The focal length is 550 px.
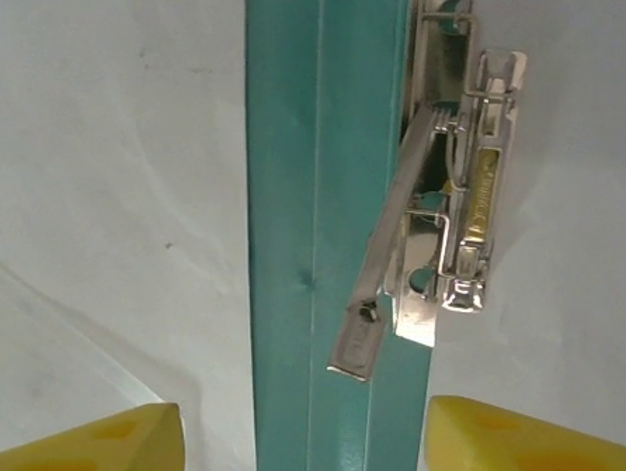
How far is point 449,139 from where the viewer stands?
0.449 feet

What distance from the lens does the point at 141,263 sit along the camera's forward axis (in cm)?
17.6

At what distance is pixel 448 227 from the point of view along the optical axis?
0.145 metres

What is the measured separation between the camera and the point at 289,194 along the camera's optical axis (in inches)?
6.20

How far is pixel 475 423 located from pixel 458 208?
2.82 inches

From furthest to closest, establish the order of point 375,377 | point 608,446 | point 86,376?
1. point 86,376
2. point 375,377
3. point 608,446

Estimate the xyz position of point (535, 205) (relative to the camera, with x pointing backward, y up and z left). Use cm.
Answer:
(-14.6, 0.8, -5.9)

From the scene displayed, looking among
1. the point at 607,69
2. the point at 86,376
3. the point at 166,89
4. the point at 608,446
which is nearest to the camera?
the point at 608,446

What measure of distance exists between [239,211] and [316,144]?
3.1 cm

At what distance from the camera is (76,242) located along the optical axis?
178 mm

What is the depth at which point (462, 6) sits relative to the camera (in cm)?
13.1

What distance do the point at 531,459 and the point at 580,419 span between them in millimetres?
110

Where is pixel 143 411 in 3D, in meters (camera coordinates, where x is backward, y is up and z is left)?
(-0.087, -0.028, 0.027)

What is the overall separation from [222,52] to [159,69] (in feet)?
0.064

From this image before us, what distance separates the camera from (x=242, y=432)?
0.633ft

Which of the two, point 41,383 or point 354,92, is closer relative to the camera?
point 354,92

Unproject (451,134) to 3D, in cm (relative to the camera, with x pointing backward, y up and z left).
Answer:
(-13.7, 2.5, -3.4)

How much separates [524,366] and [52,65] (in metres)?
0.164

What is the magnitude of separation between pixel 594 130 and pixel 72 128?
14.6cm

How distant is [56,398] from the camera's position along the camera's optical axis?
206mm

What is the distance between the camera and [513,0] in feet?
0.424

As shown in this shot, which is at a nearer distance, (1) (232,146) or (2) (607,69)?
(2) (607,69)

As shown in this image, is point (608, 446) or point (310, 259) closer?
point (608, 446)
